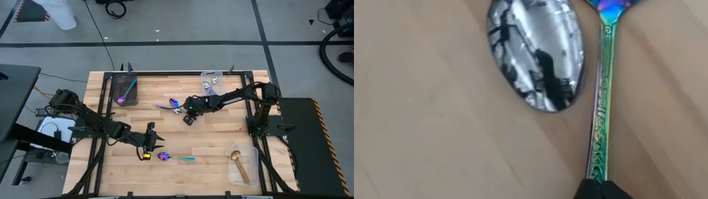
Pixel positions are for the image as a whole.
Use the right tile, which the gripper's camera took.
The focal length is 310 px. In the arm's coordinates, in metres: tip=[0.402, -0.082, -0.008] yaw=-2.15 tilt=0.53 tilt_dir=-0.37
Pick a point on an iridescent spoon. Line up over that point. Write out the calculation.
Iridescent spoon: at (607, 78)
Where the gripper would land: (604, 192)
Error right in the picture ≈ 0.001 m
Error up in the picture ≈ 0.039 m
Picture right, in the arm's axes = (cos(yaw), sin(yaw)) = (cos(-2.15), sin(-2.15)) = (-0.547, -0.837)
Picture up, in the arm's axes = (-sin(yaw), cos(yaw)) = (0.837, -0.547)
Move = error right × picture right + error up × picture up = 0.001 × (-0.547, -0.837) + 0.039 × (0.837, -0.547) = (0.032, -0.022) m
Goal = tip + move = (0.402, -0.082) + (0.032, -0.022) = (0.434, -0.104) m
Length of the move = √(0.032² + (-0.022)²) = 0.039 m
Lined up already (within 0.02 m)? 0.039 ≥ 0.02, so no
